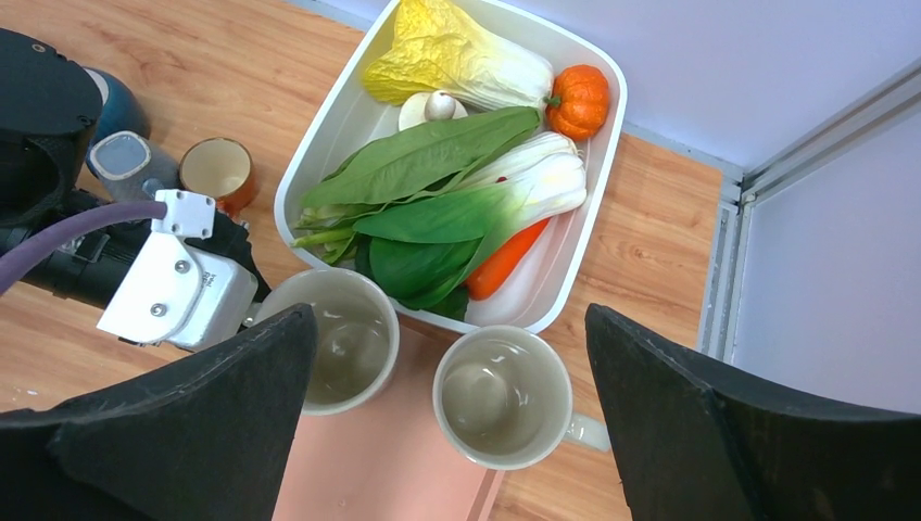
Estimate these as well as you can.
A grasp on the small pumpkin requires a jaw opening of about 6cm.
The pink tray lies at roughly 41cm from the camera.
